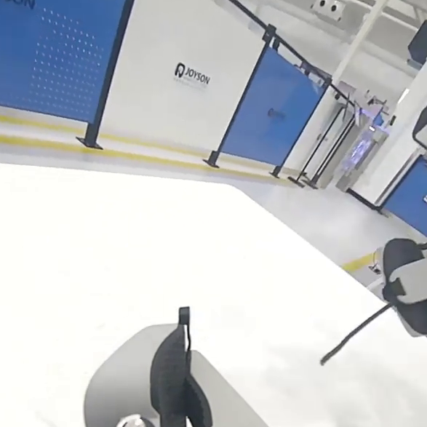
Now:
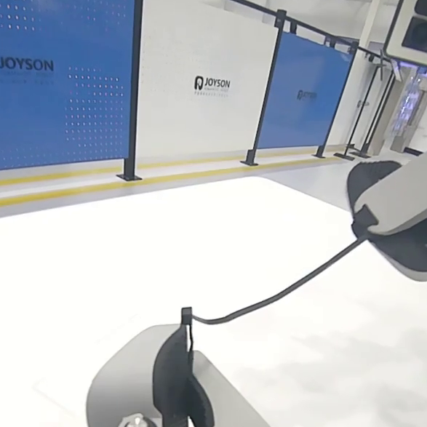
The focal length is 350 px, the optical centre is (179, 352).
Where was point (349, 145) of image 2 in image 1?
[302, 173]
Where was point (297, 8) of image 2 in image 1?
[281, 25]
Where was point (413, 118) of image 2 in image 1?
[361, 163]
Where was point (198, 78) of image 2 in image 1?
[180, 65]
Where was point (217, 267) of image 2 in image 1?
[200, 265]
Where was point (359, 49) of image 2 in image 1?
[331, 86]
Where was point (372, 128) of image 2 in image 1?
[325, 162]
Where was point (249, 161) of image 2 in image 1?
[211, 162]
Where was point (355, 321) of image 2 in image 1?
[311, 339]
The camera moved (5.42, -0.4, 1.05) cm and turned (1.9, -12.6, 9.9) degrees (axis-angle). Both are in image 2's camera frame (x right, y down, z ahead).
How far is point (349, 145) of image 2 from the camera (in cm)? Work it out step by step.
Match in image 1: (302, 173)
Lens distortion: too large to triangulate
Estimated depth ~ 407.1 cm
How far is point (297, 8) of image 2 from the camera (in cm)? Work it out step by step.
Match in image 1: (281, 25)
Lens distortion: too large to triangulate
Estimated depth ~ 354.8 cm
